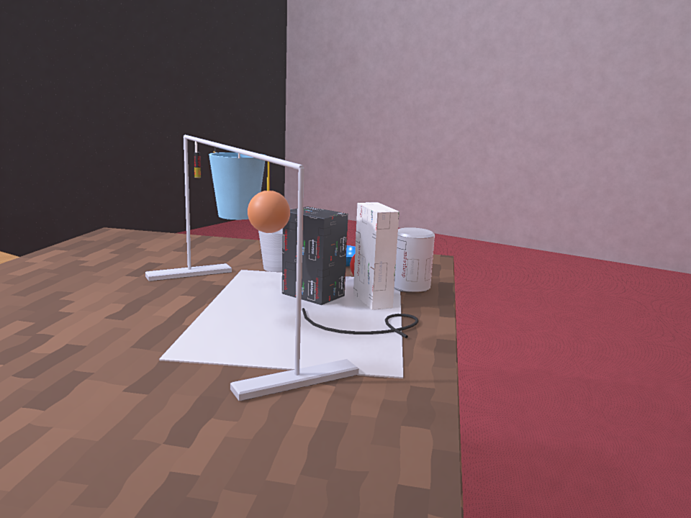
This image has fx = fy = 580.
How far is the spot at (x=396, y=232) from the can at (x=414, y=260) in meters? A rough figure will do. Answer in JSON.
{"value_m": 0.11}
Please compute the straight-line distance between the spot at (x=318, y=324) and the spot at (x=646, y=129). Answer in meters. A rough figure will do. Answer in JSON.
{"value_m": 3.58}
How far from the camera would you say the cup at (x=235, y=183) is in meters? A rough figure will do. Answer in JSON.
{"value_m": 0.84}
